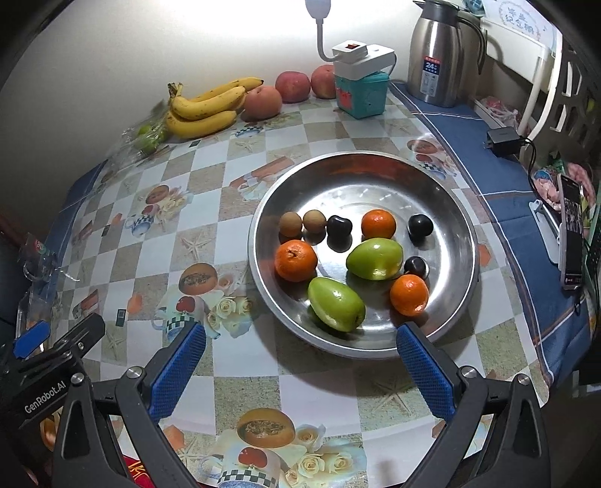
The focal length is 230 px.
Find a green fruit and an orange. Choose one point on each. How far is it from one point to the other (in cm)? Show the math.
Green fruit: pixel (335, 304), depth ≈ 18.3 cm
Orange: pixel (408, 295), depth ≈ 17.7 cm
Offset across the image ≈ 6.3 cm
Depth offset = 18.3 - 17.7 = 0.6 cm
Distance = √(offset across the image² + depth offset²) = √(6.3² + 0.6²) = 6.3 cm
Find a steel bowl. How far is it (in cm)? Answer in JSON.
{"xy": [361, 176], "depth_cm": 27.0}
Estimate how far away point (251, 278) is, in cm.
23.9
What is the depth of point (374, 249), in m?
0.19
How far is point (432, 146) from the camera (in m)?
0.29
